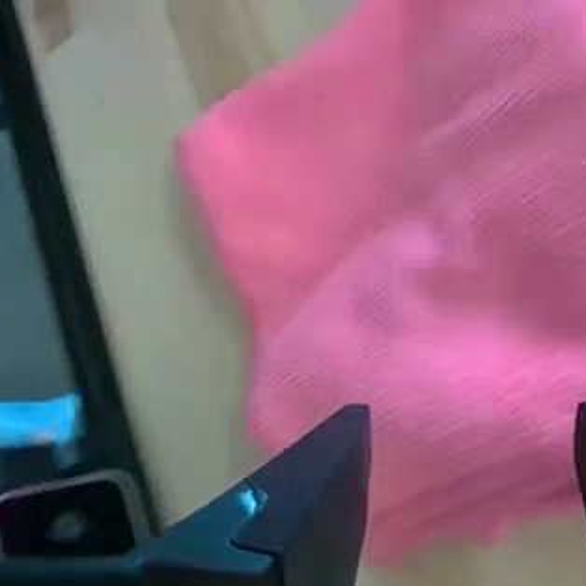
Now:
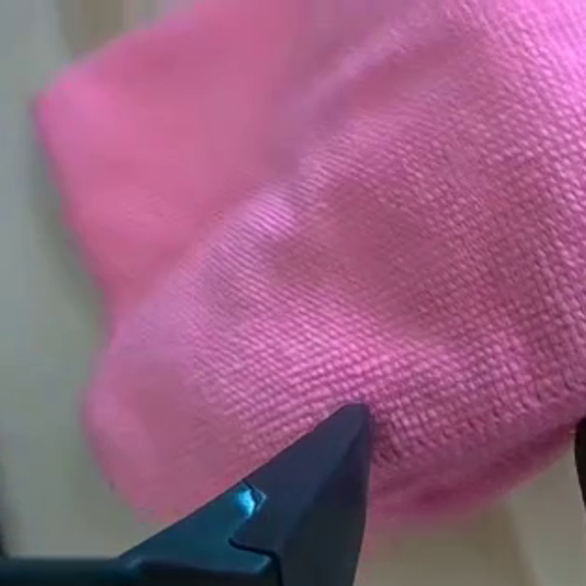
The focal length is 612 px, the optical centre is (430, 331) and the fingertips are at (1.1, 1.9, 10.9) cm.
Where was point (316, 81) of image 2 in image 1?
[442, 122]
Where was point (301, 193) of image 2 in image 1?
[443, 222]
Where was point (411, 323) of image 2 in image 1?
[556, 337]
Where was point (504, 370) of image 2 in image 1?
out of view
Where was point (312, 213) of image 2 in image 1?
[455, 240]
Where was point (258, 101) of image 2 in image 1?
[383, 139]
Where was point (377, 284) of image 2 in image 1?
[524, 302]
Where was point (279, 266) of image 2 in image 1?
[426, 287]
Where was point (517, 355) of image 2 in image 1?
out of view
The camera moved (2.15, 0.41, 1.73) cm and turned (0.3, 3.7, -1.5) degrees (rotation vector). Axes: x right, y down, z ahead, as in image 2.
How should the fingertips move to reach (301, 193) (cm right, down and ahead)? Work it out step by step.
In image 1: (443, 222)
Lens distortion: small
Corrected for the turn = (443, 222) rotated by (-0.3, -3.7, 1.5) degrees = (406, 225)
Disparity in x = 406 - 301 = 105 px
Pixels from centre = 406 - 430 = -24 px
Depth = (focal length · move right - pixels from centre · move ahead) / disparity = (612 · 2.15 - (-24) · 1.73) / 105 = (1315.8 - (-41.52)) / 105 = 1357.32 / 105 = 12.9 cm
Right of the camera = (x - centre x) · depth / focal length = (301 - 430) · 12.9 / 612 = -2.7 cm
Down from the camera = (y - centre y) · depth / focal length = (193 - 331) · 12.9 / 612 = -2.9 cm
From the fingertips = (right, down, depth) - fingertips = (-2.7, -2.9, 12.9) - (1.1, 1.9, 10.9) = (-3.8, -4.8, 2.0) cm
Would the fingertips close on that exact spot? no
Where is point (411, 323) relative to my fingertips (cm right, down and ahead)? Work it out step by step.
In image 1: (556, 337)
Lens distortion: small
Corrected for the turn = (556, 337) rotated by (-0.3, -3.7, 1.5) degrees = (515, 343)
Disparity in x = 515 - 411 = 104 px
Pixels from centre = 515 - 430 = 85 px
Depth = (focal length · move right - pixels from centre · move ahead) / disparity = (612 · 2.15 - 85 · 1.73) / 104 = (1315.8 - 147.05) / 104 = 1168.75 / 104 = 11.2 cm
Right of the camera = (x - centre x) · depth / focal length = (411 - 430) · 11.2 / 612 = -0.3 cm
Down from the camera = (y - centre y) · depth / focal length = (323 - 331) · 11.2 / 612 = -0.1 cm
From the fingertips = (right, down, depth) - fingertips = (-0.3, -0.1, 11.2) - (1.1, 1.9, 10.9) = (-1.4, -2.0, 0.3) cm
Would the fingertips close on that exact spot? maybe
